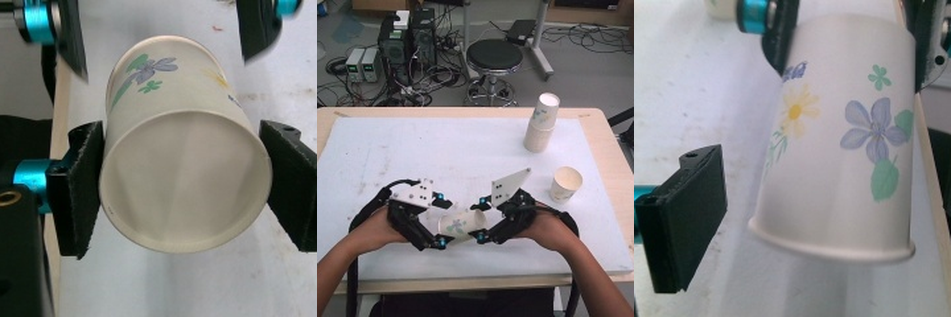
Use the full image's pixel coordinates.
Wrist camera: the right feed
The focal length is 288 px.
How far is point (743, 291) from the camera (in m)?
0.167
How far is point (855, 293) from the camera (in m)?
0.169
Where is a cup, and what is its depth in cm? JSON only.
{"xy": [840, 132], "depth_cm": 9.3}
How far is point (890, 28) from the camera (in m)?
0.105
